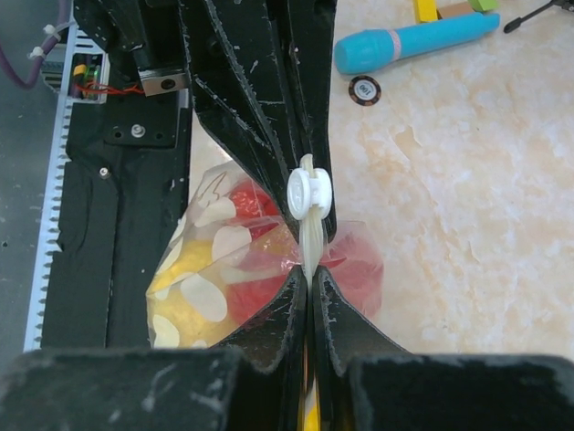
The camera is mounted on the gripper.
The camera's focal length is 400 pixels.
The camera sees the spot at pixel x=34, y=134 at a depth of 415 mm.
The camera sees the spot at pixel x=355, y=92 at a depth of 462 mm.
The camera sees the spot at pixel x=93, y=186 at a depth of 404 mm.
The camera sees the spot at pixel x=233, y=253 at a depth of 216 mm.
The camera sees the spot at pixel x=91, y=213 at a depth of 397 mm.
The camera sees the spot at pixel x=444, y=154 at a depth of 453 mm.
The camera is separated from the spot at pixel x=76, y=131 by 418 mm.
